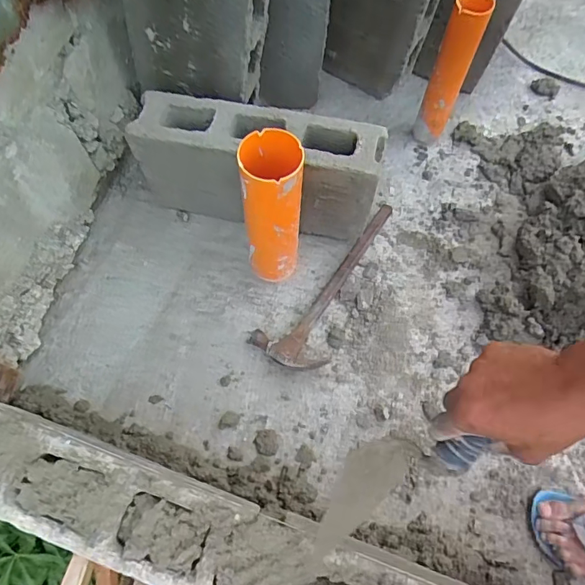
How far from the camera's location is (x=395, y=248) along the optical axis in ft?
2.84

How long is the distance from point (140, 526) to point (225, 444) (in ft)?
0.82

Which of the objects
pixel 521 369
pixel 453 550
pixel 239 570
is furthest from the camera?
pixel 453 550

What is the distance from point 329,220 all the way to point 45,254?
472 mm

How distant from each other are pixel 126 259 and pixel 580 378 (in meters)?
0.74

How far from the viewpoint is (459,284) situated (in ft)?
2.74

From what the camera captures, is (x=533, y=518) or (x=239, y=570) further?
(x=533, y=518)

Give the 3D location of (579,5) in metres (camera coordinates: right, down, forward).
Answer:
(0.659, -0.661, 1.075)

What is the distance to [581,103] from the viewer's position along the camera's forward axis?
100.4 centimetres

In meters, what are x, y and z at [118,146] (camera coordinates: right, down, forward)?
(-0.322, -0.270, 0.868)

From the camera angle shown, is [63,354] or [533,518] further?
[63,354]

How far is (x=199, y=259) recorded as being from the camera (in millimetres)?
847

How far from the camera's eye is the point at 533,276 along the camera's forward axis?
0.81 metres

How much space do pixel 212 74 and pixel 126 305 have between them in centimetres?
41.2

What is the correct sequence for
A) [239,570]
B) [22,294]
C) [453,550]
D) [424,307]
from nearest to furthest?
[239,570] → [453,550] → [22,294] → [424,307]

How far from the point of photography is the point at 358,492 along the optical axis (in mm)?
420

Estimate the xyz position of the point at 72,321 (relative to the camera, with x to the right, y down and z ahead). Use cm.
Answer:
(-37.5, 5.0, 79.7)

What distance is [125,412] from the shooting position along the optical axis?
730mm

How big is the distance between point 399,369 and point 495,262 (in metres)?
0.28

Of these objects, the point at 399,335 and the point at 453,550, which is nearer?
the point at 453,550

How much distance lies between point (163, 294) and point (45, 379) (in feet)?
0.75

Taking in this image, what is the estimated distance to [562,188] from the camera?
0.86 meters

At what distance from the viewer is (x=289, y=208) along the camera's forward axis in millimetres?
620
